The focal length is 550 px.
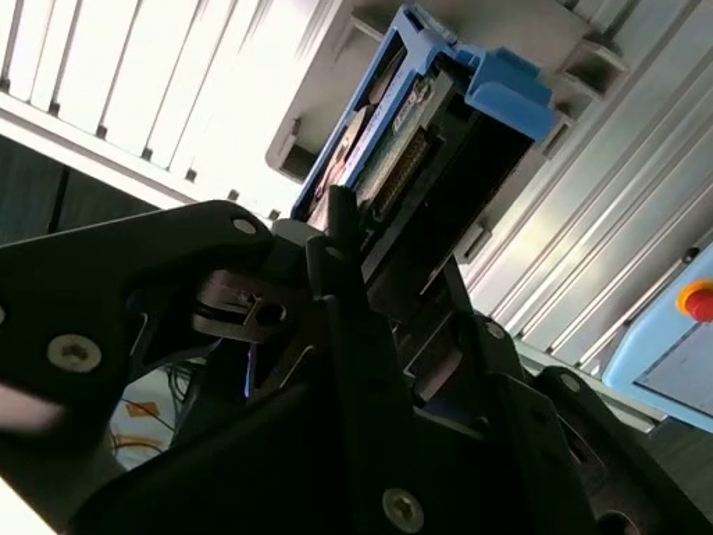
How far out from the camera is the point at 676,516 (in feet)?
0.307

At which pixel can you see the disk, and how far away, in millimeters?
(444, 110), 128 millimeters

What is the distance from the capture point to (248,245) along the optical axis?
10.6 cm

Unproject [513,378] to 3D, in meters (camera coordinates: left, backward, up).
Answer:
(-0.030, -0.103, -0.021)

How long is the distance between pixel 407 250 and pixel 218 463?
7.6 cm

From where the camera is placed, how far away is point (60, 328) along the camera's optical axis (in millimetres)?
71

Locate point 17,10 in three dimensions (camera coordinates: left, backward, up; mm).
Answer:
(254, -408, 192)

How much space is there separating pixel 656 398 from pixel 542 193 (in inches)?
10.07

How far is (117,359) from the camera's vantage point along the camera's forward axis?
71 mm

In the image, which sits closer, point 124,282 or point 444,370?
point 124,282

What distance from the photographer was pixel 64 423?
0.211ft

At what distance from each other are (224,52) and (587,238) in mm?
354

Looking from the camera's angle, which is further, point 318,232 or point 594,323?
point 594,323

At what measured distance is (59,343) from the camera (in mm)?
69

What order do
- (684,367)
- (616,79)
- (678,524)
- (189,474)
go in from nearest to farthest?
(189,474) → (678,524) → (616,79) → (684,367)

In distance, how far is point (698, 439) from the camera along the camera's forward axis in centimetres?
183.7

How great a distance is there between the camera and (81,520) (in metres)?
0.056
